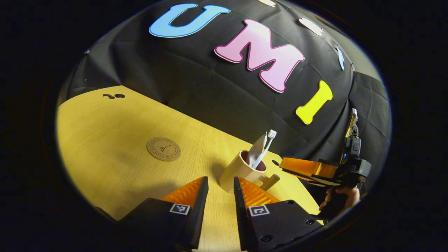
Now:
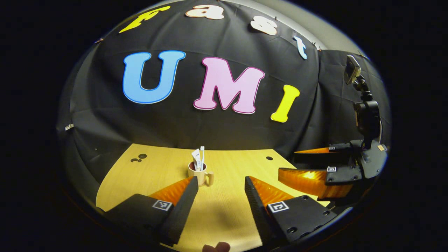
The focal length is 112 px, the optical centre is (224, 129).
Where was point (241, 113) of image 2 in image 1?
[267, 85]
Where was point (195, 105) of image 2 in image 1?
[216, 50]
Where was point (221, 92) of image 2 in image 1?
[253, 51]
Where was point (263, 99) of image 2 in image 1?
[296, 84]
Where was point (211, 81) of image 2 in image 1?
[246, 36]
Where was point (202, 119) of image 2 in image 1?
[215, 71]
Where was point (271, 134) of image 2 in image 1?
[286, 135]
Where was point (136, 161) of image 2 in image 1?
[108, 97]
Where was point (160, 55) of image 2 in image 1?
[205, 6]
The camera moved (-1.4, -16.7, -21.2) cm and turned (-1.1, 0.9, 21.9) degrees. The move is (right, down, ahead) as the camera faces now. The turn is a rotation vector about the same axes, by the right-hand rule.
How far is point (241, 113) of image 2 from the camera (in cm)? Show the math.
Match in image 1: (267, 85)
Lens distortion: too large to triangulate
Depth by eye ≈ 64.0 cm
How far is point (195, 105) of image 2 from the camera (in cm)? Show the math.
Match in image 1: (216, 50)
Lens distortion: too large to triangulate
Depth by eye ≈ 54.5 cm
